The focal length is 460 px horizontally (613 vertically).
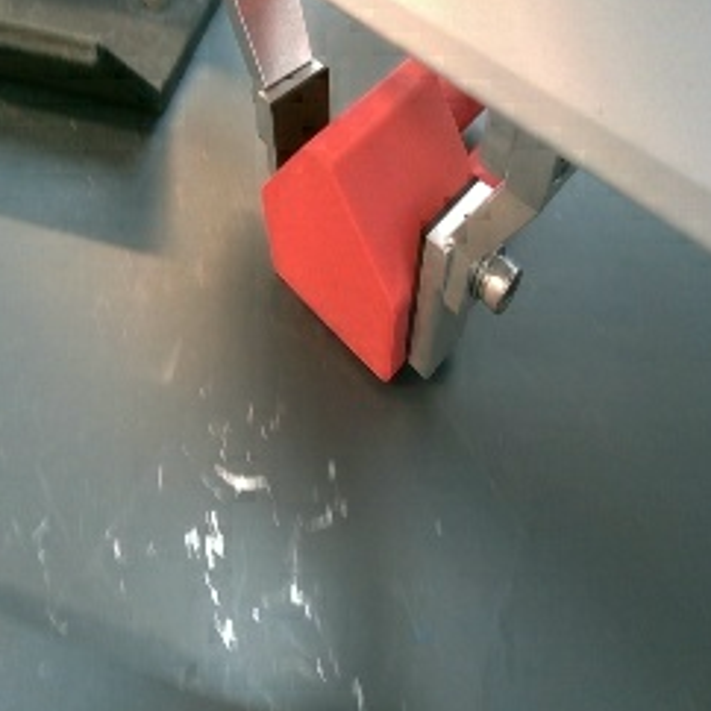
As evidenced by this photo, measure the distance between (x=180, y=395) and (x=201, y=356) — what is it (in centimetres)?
1.1

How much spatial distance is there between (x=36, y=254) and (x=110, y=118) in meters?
0.06

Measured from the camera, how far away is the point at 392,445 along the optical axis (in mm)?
134

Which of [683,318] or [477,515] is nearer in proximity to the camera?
[477,515]

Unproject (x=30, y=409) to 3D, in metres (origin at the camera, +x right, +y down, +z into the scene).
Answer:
(-0.097, 0.012, 0.133)

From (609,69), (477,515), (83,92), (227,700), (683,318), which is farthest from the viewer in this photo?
(83,92)

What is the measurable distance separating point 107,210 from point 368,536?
0.13 metres

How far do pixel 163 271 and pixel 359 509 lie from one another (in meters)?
0.09

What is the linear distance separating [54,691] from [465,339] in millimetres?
126

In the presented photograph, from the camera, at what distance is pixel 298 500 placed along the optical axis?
0.13 metres

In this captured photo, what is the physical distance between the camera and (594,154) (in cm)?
6.7

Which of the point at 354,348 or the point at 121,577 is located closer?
the point at 121,577

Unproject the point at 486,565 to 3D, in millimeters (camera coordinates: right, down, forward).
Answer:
(34, 42, 121)

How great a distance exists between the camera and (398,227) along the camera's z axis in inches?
4.69

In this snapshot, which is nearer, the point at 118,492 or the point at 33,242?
the point at 118,492

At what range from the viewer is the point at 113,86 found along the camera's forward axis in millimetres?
168

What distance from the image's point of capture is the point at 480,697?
0.356 feet

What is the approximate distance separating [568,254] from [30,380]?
181 mm

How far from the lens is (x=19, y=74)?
0.578 ft

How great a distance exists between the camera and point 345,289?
129 mm

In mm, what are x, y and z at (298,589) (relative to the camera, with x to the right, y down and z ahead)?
(-15, 45, 116)

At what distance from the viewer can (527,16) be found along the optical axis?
67 mm

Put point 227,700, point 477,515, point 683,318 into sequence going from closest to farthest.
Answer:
point 227,700
point 477,515
point 683,318
